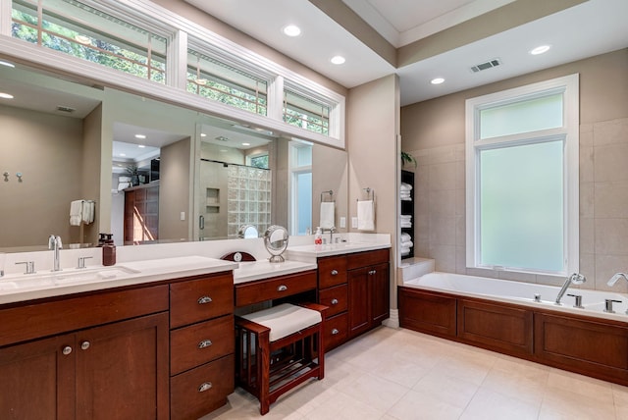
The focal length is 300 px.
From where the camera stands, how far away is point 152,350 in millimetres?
1523

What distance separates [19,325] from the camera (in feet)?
3.87

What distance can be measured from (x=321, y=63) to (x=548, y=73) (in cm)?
246

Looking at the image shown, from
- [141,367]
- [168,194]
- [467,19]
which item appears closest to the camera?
[141,367]

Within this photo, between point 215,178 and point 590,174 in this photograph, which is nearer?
point 215,178

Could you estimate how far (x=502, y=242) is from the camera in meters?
3.59

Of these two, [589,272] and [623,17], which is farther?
[589,272]

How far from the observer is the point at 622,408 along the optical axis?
6.28ft

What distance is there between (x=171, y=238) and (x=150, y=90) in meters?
1.05

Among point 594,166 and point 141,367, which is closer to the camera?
point 141,367

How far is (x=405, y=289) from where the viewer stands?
129 inches

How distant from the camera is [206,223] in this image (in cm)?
238

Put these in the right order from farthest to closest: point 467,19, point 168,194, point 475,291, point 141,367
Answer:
1. point 475,291
2. point 467,19
3. point 168,194
4. point 141,367

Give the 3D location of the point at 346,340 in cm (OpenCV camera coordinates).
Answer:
(31, 122, 280)

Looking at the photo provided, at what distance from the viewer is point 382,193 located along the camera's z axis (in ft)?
11.2

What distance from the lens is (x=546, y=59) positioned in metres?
3.03

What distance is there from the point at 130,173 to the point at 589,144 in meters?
4.14

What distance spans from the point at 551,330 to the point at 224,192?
9.63 feet

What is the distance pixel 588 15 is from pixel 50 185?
399cm

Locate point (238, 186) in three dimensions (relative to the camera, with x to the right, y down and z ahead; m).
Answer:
(-0.66, -0.20, 2.62)

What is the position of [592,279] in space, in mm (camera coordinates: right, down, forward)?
(2766, 688, 2963)

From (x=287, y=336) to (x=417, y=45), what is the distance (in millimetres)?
3046

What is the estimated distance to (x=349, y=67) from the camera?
10.5 ft
